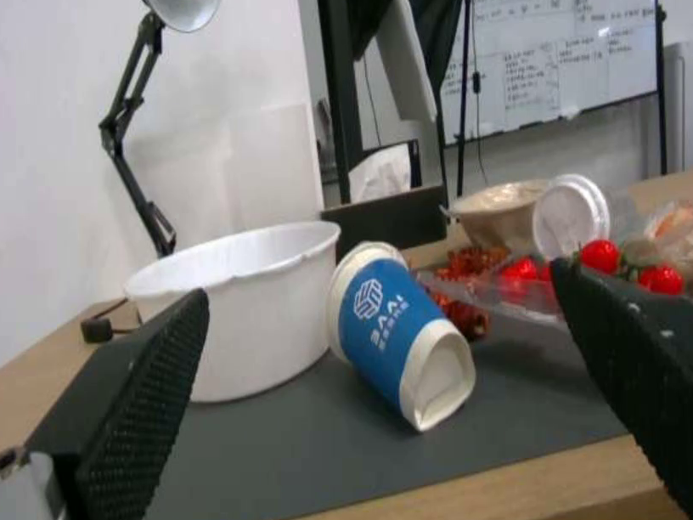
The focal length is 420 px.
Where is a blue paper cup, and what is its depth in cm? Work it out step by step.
Location: (385, 325)
Endpoints: (356, 367), (436, 306)
Size in pixels = sqrt((436 - 356)**2 + (367 - 306)**2) = 101 px
Actual size ~ 7.5 cm
Distance from the camera = focal length * actual size / size in pixels = 420 * 7.5 / 101 = 31.2 cm
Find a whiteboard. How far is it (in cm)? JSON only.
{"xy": [564, 10], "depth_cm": 253.8}
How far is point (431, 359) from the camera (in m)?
0.28
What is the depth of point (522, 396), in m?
0.30
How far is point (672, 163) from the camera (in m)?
2.76
